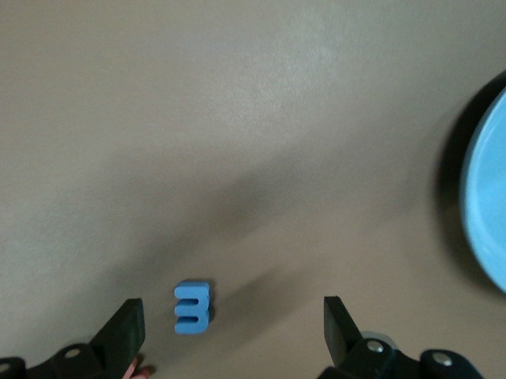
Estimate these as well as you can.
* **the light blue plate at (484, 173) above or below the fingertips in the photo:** above
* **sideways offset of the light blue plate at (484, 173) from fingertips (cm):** right: 17.9
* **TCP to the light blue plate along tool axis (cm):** 6.4
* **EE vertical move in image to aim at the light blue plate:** up
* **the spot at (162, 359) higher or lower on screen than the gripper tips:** lower
